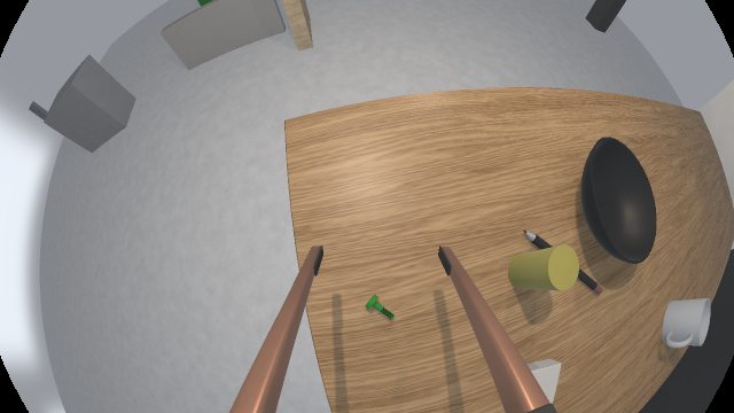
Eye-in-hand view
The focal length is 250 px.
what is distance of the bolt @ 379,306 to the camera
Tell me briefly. About 20.6 cm.
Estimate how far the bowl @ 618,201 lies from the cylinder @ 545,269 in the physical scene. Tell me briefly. Approximately 23.1 cm.
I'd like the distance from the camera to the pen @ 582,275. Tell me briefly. 19.7 cm from the camera.
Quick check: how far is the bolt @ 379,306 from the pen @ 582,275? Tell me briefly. Roughly 23.4 cm.
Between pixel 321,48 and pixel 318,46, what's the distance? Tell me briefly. I'd say 3.7 cm.
